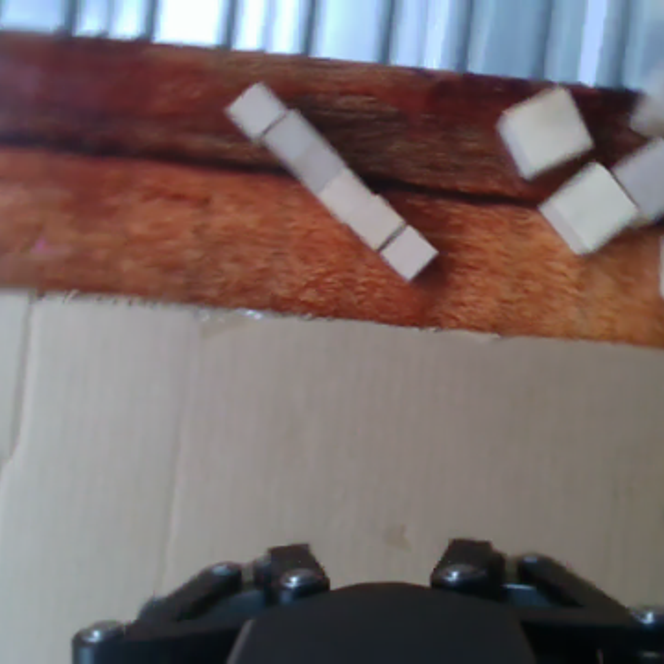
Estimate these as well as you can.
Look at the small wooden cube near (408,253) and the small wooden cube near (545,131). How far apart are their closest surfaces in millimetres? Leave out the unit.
57
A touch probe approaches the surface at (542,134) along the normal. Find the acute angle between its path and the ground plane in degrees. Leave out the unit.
82
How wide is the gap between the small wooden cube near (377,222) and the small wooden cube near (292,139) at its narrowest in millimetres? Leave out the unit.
18
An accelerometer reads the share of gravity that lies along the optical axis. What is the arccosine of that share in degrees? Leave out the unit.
3
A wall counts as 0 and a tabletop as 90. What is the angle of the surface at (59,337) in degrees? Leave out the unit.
88
